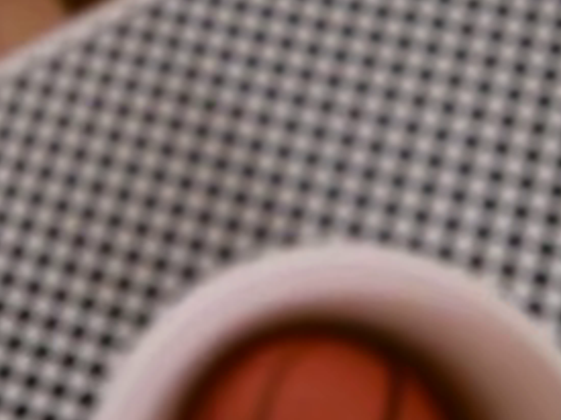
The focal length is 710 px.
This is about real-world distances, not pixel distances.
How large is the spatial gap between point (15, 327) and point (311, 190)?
0.103 meters

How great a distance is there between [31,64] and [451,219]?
0.482 feet

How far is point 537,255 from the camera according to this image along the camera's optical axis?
0.218 m

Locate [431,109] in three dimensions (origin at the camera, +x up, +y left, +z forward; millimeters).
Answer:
(32, -48, 231)

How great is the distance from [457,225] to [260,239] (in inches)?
2.37

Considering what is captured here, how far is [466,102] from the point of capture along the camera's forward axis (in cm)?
23.1

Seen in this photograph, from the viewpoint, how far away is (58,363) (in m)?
0.214

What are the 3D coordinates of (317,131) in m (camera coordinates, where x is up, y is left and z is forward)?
(0.025, -0.012, 0.230)

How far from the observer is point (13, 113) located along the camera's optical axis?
0.232 m

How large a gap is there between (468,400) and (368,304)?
0.032m

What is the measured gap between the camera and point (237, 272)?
0.125m

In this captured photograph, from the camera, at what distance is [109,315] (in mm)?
219

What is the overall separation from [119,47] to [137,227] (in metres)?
0.062

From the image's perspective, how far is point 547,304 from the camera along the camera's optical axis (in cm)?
21.4

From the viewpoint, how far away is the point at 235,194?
0.226 meters

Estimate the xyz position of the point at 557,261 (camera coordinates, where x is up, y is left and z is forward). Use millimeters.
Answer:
(-15, -81, 217)

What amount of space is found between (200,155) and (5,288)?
0.249 feet

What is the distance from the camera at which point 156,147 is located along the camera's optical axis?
0.229 metres
